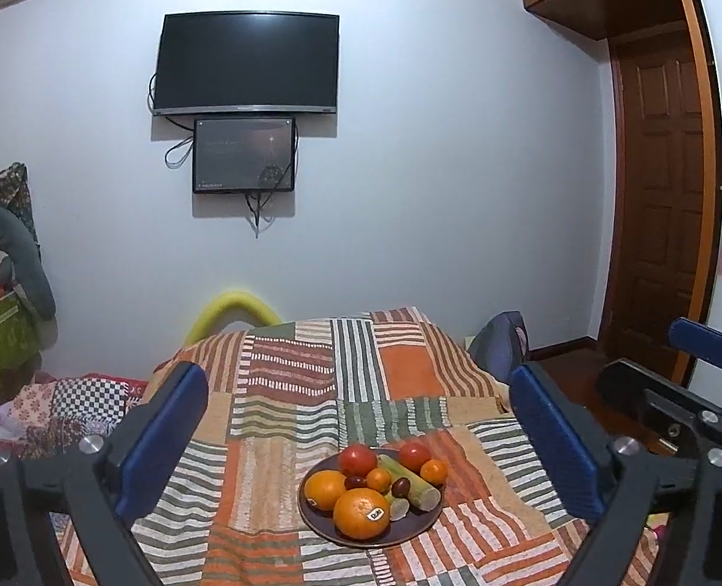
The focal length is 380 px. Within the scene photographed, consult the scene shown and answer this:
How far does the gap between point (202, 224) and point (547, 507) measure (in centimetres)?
143.2

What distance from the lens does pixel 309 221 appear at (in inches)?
59.17

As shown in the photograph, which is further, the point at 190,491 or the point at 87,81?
the point at 87,81

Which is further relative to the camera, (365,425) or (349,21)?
(349,21)

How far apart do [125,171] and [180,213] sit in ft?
0.98

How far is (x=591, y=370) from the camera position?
1.92 m

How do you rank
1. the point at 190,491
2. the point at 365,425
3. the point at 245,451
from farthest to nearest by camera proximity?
the point at 365,425 > the point at 245,451 > the point at 190,491

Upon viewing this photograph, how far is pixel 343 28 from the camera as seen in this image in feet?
4.31

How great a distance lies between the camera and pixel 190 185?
4.363 ft

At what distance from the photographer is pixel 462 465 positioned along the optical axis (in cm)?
51.8

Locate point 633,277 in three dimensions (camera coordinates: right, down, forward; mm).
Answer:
(1617, -52, 1812)

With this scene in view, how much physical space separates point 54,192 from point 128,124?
0.44 meters

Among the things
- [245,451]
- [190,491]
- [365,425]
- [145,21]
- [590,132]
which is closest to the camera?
[190,491]

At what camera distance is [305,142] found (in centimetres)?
141.3

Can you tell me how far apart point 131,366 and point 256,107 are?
122.0 cm

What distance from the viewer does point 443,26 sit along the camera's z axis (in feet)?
4.66

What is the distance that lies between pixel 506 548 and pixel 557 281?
1938 millimetres

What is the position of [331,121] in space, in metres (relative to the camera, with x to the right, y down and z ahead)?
(-0.122, -0.693, 1.419)

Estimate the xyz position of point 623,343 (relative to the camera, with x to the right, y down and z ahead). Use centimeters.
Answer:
(161.5, 35.3, 190.9)

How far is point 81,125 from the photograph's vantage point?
111.6 cm

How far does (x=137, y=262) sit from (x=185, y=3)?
1115 millimetres

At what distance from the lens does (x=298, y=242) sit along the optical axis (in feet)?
4.97

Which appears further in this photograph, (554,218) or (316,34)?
(554,218)
